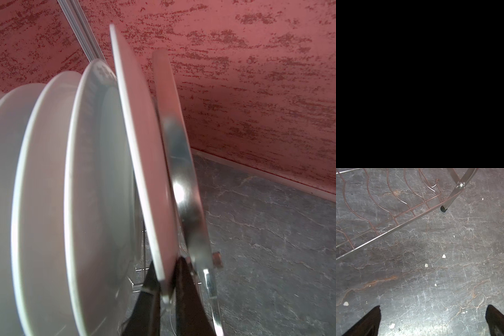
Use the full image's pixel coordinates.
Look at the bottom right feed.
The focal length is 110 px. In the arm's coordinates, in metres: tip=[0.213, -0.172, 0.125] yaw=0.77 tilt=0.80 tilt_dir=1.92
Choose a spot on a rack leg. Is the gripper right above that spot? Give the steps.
Rack leg: pixel (444, 208)
Where the gripper would land: (407, 295)
Error right in the picture ≈ 0.081 m
Error up in the picture ≈ 0.189 m
Picture right, in the arm's axes = (cos(yaw), sin(yaw)) = (cos(0.77), sin(0.77)) = (0.718, 0.696)
Picture up, in the arm's axes = (-sin(yaw), cos(yaw)) = (-0.696, 0.718)
Move = error right × picture right + error up × picture up = 0.081 × (0.718, 0.696) + 0.189 × (-0.696, 0.718) = (-0.073, 0.192) m
Target = tip + move = (0.213, -0.172) + (-0.073, 0.192) = (0.140, 0.020) m
Distance to move = √((-0.073)² + 0.192²) = 0.205 m
Lined up (within 0.02 m)? 0.205 ≥ 0.02, so no
